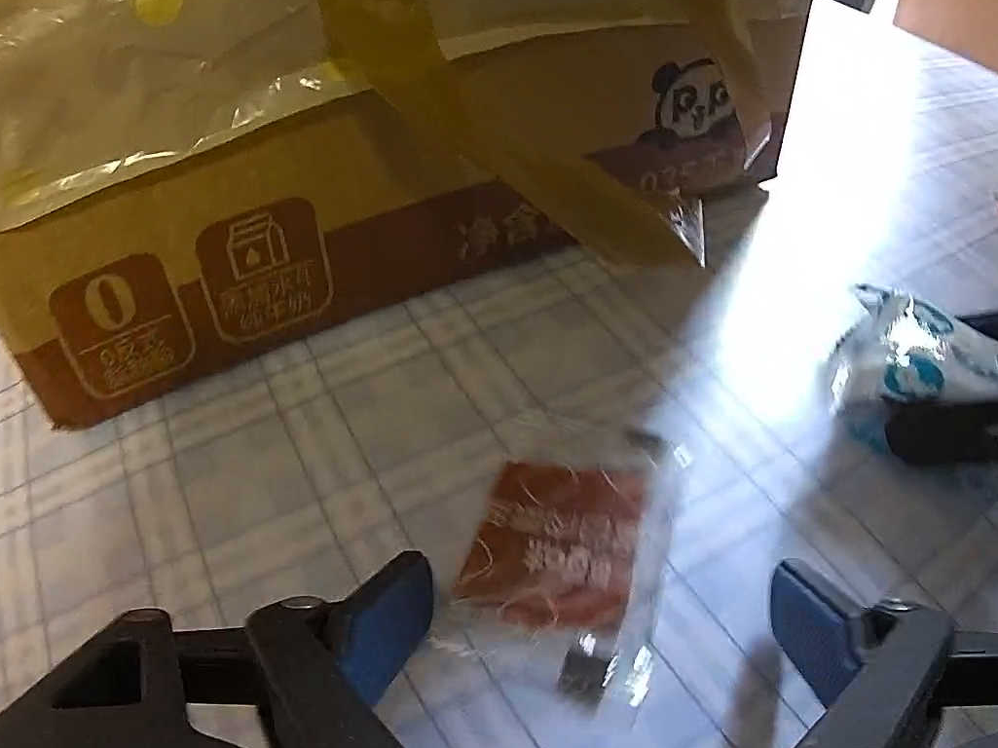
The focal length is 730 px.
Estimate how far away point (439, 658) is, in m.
0.15
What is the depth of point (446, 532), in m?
0.17
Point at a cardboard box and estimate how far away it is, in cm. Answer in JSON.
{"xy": [251, 52], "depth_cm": 14.1}
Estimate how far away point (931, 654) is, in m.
0.08
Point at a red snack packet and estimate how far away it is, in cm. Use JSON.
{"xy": [554, 548], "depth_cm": 17.4}
